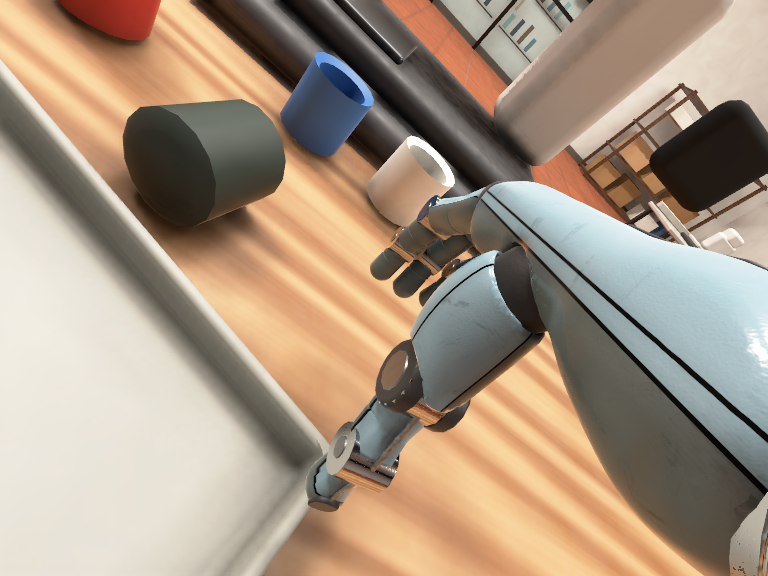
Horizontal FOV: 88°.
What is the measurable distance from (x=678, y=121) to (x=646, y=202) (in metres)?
2.283

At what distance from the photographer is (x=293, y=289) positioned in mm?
304

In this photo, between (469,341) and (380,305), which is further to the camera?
(380,305)

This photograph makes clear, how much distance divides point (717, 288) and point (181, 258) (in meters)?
0.267

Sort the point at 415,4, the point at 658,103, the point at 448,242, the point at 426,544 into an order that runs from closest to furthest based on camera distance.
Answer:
the point at 448,242 → the point at 426,544 → the point at 415,4 → the point at 658,103

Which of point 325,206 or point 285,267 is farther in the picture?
point 325,206

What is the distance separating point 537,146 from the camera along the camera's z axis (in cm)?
63.8

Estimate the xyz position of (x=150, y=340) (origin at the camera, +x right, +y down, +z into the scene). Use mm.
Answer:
(-124, 28, 211)

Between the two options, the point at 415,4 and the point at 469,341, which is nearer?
the point at 469,341

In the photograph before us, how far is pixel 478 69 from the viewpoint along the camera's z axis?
7.308 meters

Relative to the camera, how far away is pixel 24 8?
0.931ft

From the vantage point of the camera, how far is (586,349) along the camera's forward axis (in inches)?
2.71

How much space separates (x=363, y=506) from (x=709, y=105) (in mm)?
11423

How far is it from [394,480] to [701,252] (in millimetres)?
247

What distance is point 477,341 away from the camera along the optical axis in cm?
10.6

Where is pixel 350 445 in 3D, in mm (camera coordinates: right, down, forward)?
(-11, 52, 130)

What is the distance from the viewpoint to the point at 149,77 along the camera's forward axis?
329 mm

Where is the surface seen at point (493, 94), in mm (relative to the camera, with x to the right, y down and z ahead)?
(1881, -3324, 6837)

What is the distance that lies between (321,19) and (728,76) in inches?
437.37

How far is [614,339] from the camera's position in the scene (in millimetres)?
64

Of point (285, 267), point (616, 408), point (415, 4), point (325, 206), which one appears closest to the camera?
point (616, 408)

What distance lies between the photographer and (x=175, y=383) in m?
0.208

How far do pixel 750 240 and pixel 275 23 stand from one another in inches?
475.34
